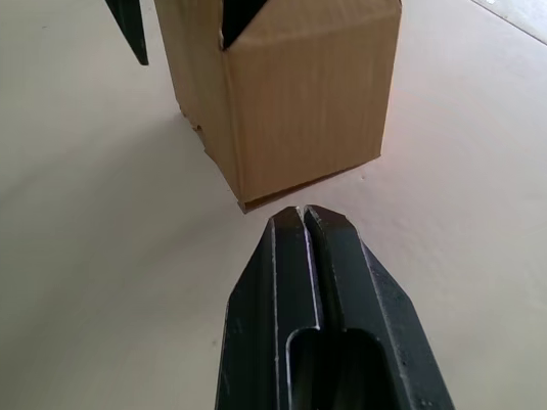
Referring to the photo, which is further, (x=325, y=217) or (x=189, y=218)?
(x=189, y=218)

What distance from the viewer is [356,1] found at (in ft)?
0.475

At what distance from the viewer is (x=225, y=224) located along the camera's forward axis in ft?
0.590

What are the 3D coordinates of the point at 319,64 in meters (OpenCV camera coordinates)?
(0.018, -0.054, 0.153)

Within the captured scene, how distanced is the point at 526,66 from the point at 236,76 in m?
0.196

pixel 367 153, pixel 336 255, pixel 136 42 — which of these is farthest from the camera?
pixel 367 153

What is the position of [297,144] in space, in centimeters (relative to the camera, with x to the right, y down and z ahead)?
(1.0, -2.6, 17.2)

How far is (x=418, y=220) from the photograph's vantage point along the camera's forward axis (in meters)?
0.183

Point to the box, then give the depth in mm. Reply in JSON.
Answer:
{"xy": [304, 79], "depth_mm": 154}

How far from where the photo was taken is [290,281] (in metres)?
0.067

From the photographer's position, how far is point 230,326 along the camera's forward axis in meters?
0.063

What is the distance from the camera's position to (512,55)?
0.805 ft

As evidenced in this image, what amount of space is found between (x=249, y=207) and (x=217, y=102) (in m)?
0.051

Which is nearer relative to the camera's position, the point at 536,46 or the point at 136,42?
the point at 136,42

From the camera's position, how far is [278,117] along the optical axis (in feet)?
0.523

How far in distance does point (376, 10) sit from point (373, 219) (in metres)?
0.087

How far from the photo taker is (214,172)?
196 millimetres
